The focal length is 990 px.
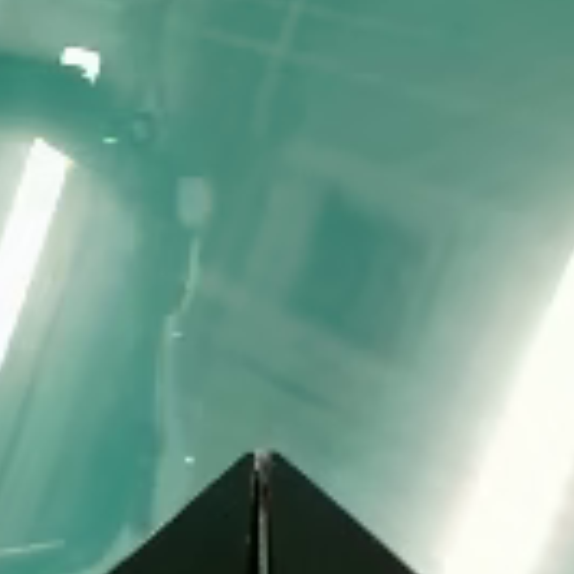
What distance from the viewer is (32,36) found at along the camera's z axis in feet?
1.98

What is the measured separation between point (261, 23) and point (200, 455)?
0.724 feet

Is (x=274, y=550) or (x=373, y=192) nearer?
(x=274, y=550)

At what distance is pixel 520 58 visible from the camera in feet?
1.41

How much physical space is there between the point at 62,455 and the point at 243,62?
0.24 metres

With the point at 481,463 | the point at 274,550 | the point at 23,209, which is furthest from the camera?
the point at 23,209

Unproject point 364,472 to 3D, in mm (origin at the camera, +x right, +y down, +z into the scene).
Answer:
(35, 83, 445)

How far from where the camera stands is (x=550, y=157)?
1.370ft

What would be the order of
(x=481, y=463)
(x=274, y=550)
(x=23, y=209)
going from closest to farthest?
(x=274, y=550), (x=481, y=463), (x=23, y=209)

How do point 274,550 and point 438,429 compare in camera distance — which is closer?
point 274,550

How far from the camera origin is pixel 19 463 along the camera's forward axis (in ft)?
1.86

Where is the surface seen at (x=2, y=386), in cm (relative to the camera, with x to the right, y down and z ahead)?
(-17.1, 6.0, 58.3)

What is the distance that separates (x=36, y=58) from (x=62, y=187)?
8.8 centimetres

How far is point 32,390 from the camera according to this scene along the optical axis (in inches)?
22.36

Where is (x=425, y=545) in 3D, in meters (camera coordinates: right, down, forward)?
(0.059, 0.111, 0.424)

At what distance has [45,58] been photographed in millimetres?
594

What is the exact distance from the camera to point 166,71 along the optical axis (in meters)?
0.54

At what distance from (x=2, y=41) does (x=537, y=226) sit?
371 mm

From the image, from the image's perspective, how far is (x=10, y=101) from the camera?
1.994ft

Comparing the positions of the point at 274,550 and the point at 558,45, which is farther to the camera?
the point at 558,45

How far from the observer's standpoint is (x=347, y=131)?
0.47 metres

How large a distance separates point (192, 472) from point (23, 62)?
0.28 m

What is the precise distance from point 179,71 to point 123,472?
0.22m
